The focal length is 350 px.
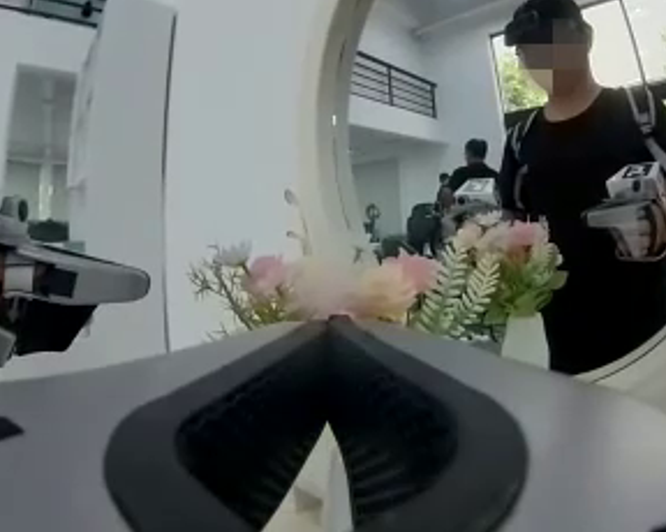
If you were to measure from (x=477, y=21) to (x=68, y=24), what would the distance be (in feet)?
10.935

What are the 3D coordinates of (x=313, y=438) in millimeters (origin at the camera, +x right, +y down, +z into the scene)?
(-6, 58, 119)

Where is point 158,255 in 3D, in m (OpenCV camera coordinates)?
(-0.550, -0.010, 1.068)

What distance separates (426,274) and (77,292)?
24.2cm

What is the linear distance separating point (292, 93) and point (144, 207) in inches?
28.78

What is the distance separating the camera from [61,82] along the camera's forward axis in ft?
7.294

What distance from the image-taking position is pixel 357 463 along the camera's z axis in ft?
0.361

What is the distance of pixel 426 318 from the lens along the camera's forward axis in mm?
221

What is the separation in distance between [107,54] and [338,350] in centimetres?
122.0

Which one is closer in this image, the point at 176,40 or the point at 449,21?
the point at 449,21

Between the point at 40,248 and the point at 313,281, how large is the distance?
0.662 feet

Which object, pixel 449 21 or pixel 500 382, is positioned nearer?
pixel 500 382

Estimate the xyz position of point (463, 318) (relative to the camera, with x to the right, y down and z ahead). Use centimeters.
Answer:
(8.6, 3.7, 23.5)

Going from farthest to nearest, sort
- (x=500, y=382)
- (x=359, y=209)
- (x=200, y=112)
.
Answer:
(x=200, y=112) → (x=359, y=209) → (x=500, y=382)

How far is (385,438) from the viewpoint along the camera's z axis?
9.5 cm

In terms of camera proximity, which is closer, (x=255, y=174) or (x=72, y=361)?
(x=255, y=174)

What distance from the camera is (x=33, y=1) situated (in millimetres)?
1815

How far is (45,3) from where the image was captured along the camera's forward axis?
1892 millimetres

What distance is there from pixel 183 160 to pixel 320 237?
2.160ft

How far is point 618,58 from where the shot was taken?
211 mm

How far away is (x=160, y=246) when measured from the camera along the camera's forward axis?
42.12 inches

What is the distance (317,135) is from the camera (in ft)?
1.463

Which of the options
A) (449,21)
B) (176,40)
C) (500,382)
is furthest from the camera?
(176,40)
